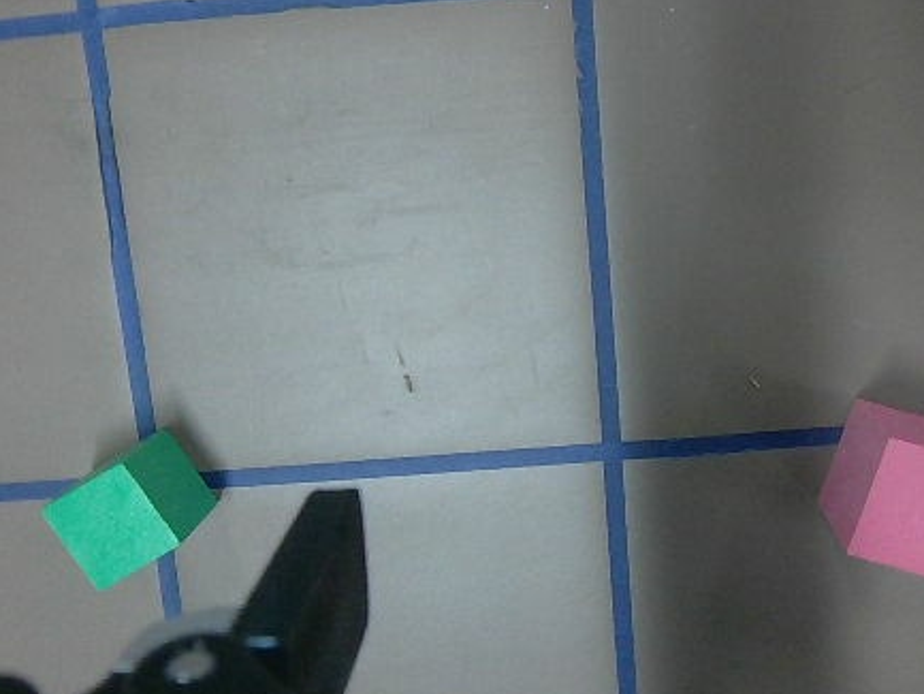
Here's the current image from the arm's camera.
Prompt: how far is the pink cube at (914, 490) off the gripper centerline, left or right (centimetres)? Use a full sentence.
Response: The lateral offset of the pink cube at (914, 490) from the gripper fingertips is 12.8 centimeters right.

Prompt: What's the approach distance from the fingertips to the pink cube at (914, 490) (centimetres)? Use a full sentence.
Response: Along where the gripper points, the separation between its tips and the pink cube at (914, 490) is 27.6 centimeters.

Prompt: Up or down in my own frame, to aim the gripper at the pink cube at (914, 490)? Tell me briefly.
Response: Shift down.

